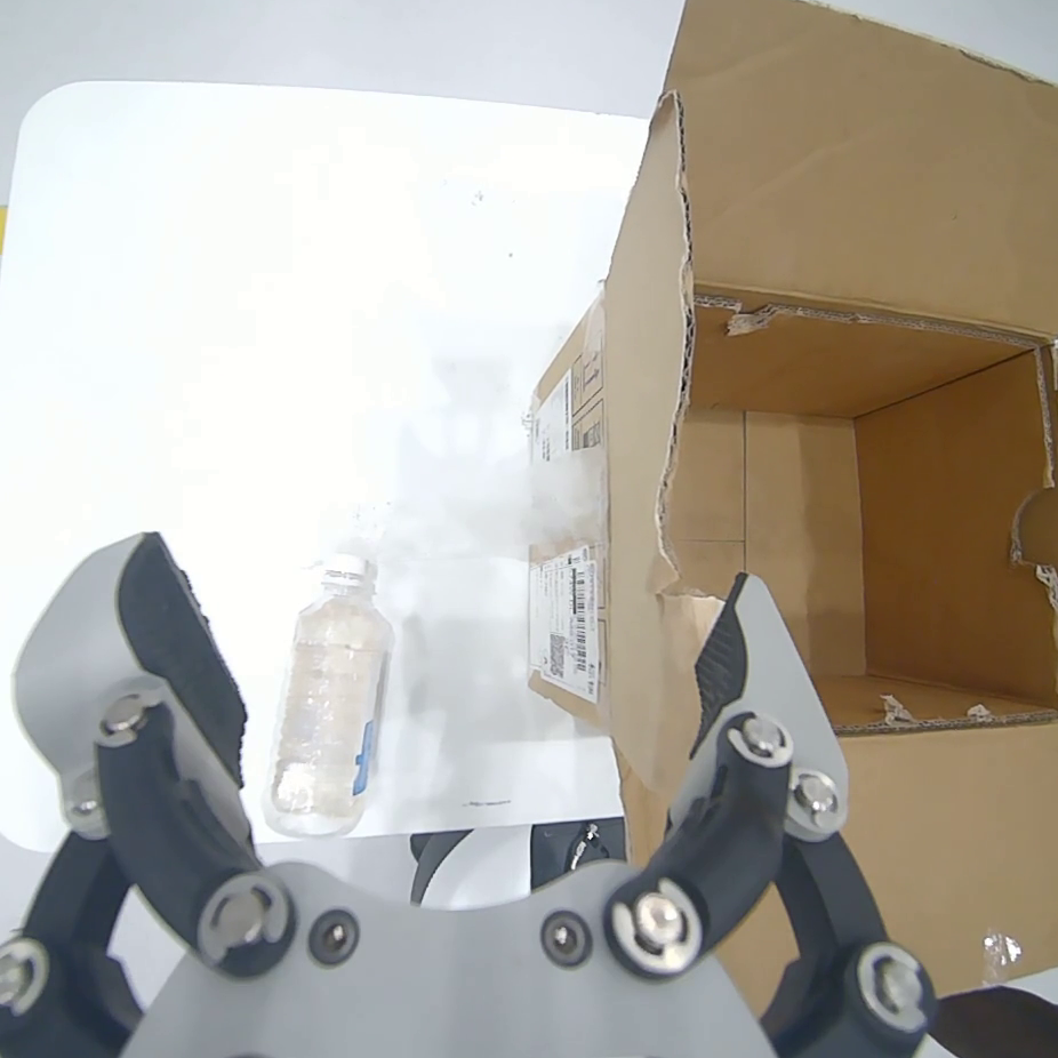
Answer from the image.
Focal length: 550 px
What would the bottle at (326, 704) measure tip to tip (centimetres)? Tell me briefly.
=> At full length, the bottle at (326, 704) measures close to 18.4 centimetres.
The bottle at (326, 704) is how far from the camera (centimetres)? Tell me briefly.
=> Looking through the camera, the bottle at (326, 704) is about 35.3 centimetres away.
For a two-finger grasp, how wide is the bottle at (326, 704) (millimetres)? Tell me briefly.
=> A grasp on the bottle at (326, 704) requires a jaw opening of about 67 millimetres.
